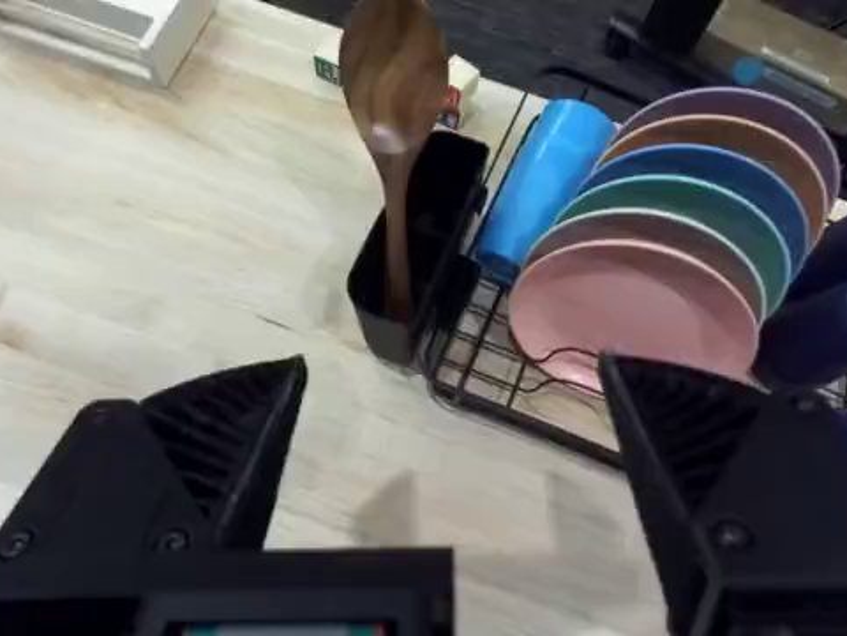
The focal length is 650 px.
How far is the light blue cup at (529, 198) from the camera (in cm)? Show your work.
Actual size ~ 16.2 cm
Edges: (484, 269), (590, 104)
Apparent size = sqrt((590 - 484)**2 + (269 - 104)**2) = 196 px
Distance = focal length * actual size / apparent size = 650 * 16.2 / 196 = 53.7 cm
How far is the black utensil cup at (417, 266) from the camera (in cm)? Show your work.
Actual size ~ 17.4 cm
Edges: (374, 354), (479, 144)
Apparent size = sqrt((479 - 374)**2 + (354 - 144)**2) = 235 px
Distance = focal length * actual size / apparent size = 650 * 17.4 / 235 = 48.1 cm
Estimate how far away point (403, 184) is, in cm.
42.9
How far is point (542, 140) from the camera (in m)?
0.530
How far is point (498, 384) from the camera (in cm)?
53.8
